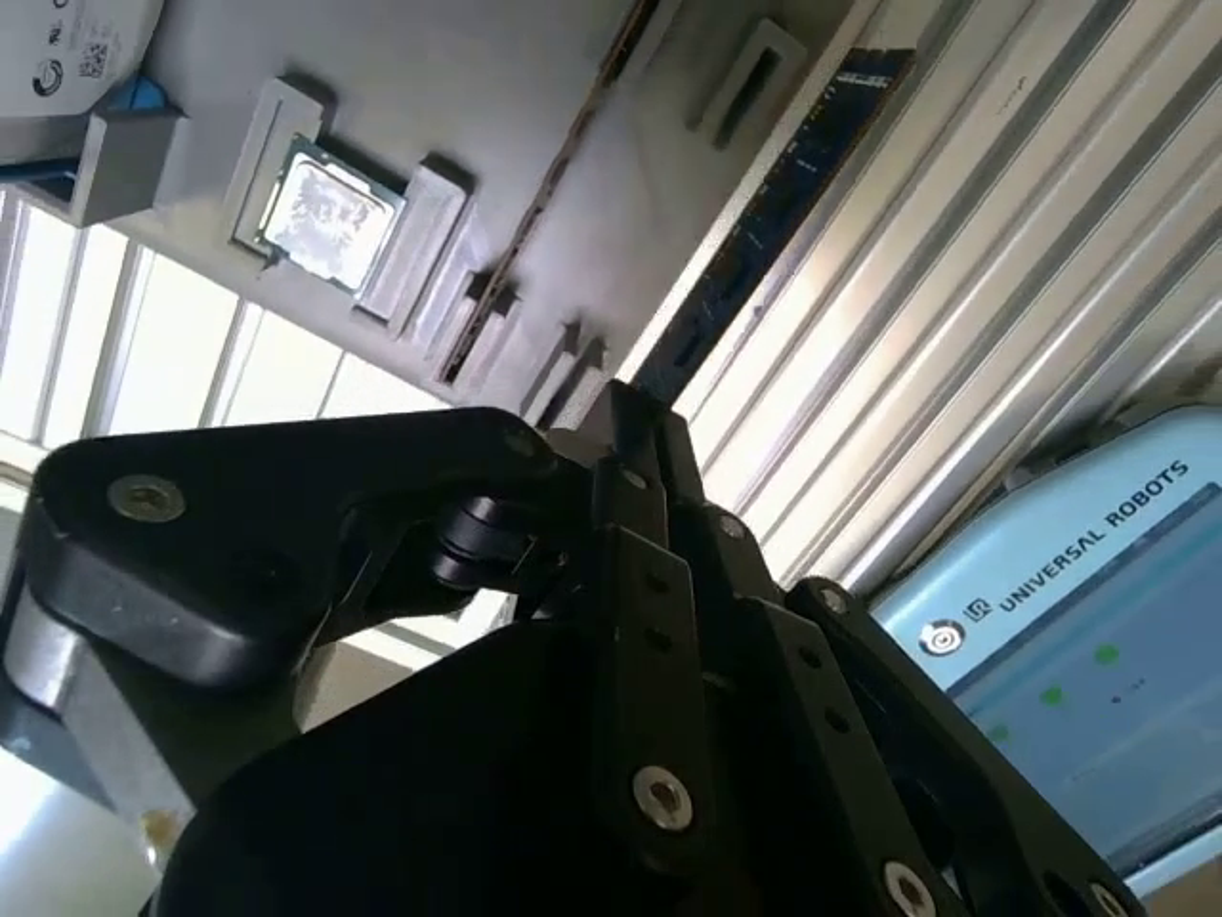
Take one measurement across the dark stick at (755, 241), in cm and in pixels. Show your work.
True size ≈ 7.8 cm
Endpoints: (651, 394), (886, 50)
Size in the image = √((886 - 651)² + (394 - 50)²) = 417 px
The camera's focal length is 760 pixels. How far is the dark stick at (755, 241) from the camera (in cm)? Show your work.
Depth = focal length × true size / size in the image = 760 × 7.8 / 417 = 14.2 cm
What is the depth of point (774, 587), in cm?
11.1
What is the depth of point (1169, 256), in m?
0.256
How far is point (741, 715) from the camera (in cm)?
8.6
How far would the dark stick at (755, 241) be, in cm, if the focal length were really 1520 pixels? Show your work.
Depth = focal length × true size / size in the image = 1520 × 7.8 / 417 = 28.4 cm
